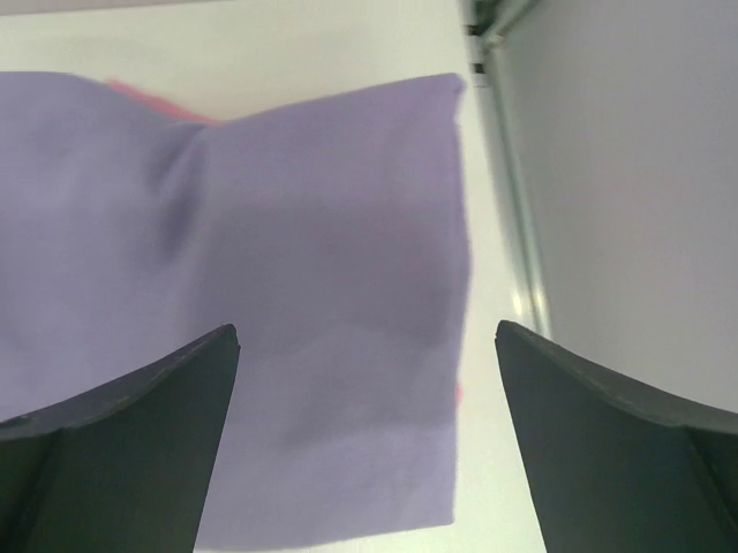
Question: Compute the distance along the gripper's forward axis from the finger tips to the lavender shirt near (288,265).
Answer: 7.0 centimetres.

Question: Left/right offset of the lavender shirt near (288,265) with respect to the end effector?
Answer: Left by 4.0 centimetres.

